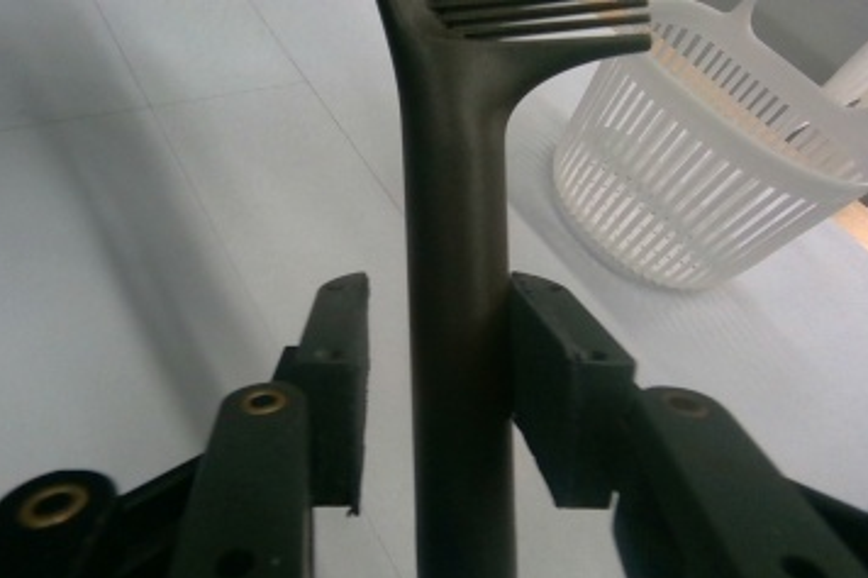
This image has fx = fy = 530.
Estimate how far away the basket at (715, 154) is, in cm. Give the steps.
Physical size: about 12.5 cm
Opposite edges: (590, 84), (826, 215)
Size in pixels = sqrt((826 - 590)^2 + (215 - 84)^2) = 270 px
Depth = focal length * physical size / size in pixels = 530 * 12.5 / 270 = 24.5 cm
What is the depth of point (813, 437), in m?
0.261
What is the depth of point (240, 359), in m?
0.213
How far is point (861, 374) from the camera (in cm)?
29.5
